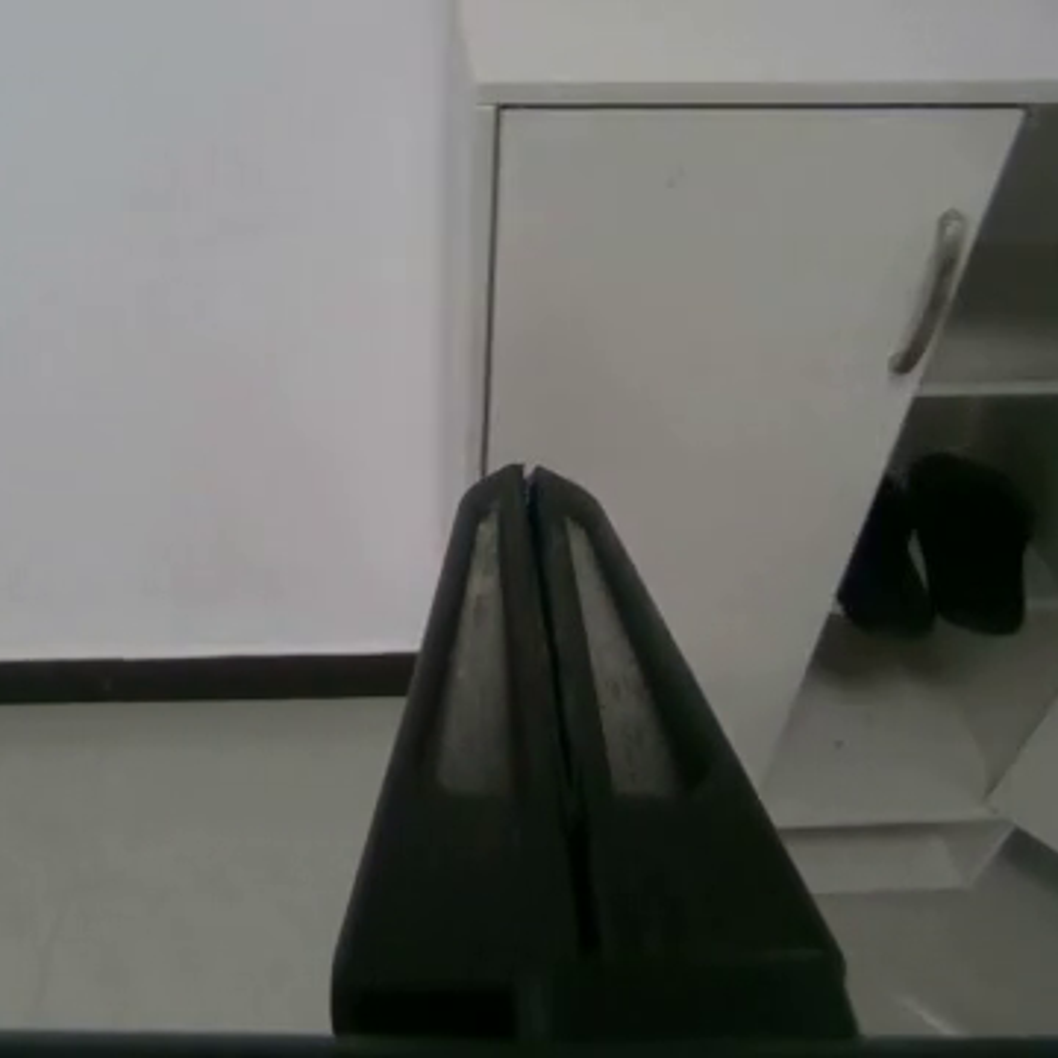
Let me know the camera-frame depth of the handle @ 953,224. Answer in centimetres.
About 47.0 centimetres.
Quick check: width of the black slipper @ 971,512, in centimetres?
About 8.4 centimetres.
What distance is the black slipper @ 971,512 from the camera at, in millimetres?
About 818 millimetres.
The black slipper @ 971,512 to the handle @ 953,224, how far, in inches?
About 16.6 inches.
